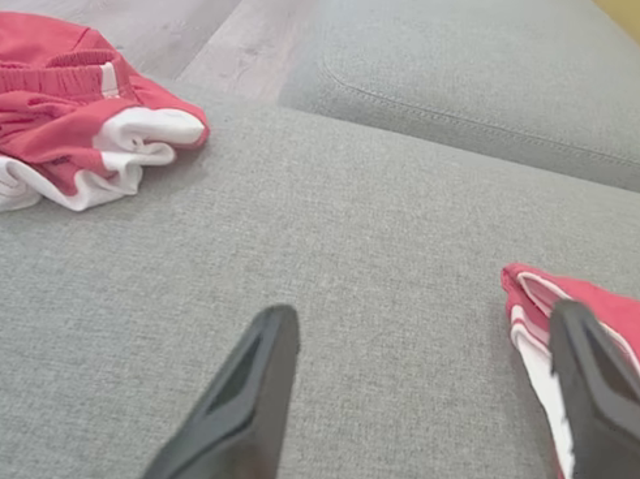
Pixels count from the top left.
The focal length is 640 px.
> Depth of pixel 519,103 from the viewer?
Looks like 65.0 cm.
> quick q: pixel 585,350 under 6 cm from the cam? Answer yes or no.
no
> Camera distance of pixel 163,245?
The depth is 29.6 cm.
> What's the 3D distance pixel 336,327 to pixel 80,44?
Roughly 26.7 cm.
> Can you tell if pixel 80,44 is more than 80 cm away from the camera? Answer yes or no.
no
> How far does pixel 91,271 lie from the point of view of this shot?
That's 27.6 cm.
